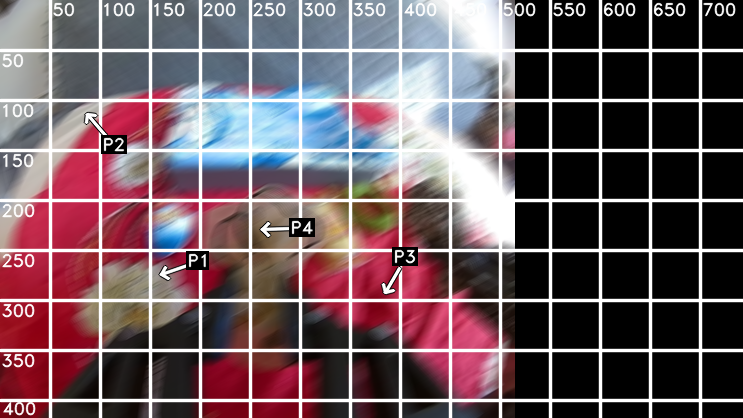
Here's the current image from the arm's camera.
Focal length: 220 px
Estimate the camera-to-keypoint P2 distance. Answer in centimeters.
It's about 41 centimeters away.
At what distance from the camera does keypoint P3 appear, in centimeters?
19 centimeters, roughly.
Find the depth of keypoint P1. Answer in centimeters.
Close to 20 centimeters.
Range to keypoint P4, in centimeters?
Maybe 11 centimeters.
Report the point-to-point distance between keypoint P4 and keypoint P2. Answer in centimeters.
Around 61 centimeters, point to point.
